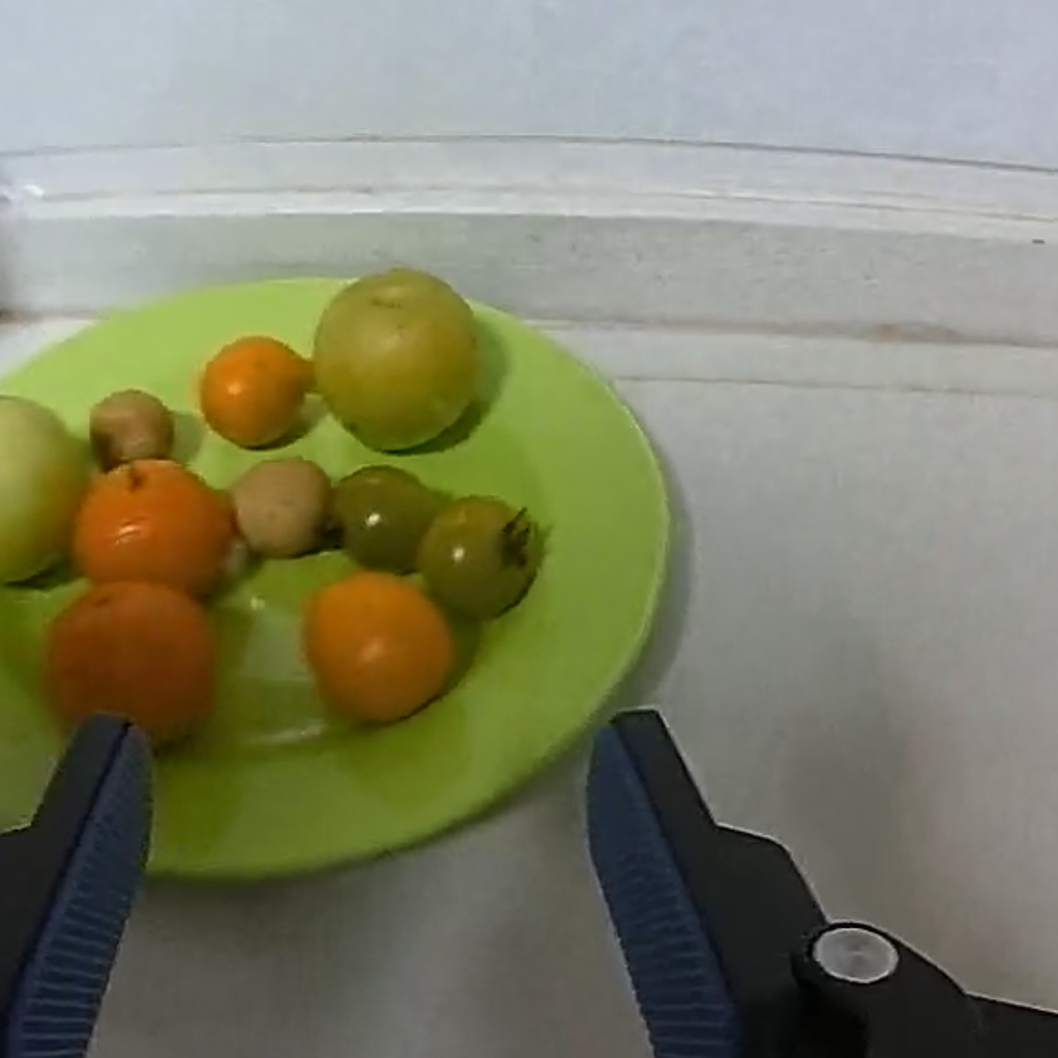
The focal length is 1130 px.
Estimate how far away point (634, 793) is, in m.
0.10
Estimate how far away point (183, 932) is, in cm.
22.8
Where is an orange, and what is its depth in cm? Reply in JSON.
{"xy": [377, 642], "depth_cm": 24.7}
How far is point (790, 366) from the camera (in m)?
0.36
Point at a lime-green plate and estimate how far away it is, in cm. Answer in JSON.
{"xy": [276, 790], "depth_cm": 24.2}
